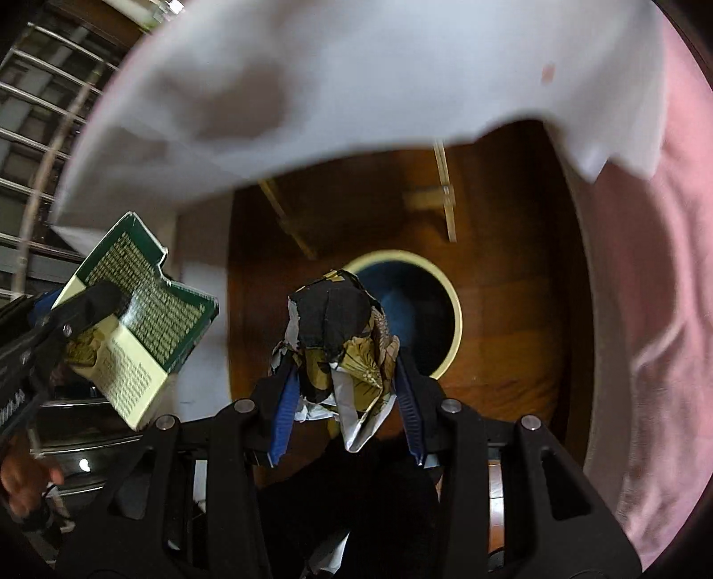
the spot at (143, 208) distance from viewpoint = 0.215 m
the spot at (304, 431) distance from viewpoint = 0.685 m
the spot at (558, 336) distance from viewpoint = 0.494 m
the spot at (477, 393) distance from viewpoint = 0.548 m
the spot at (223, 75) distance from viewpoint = 0.094 m
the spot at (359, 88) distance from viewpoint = 0.113 m
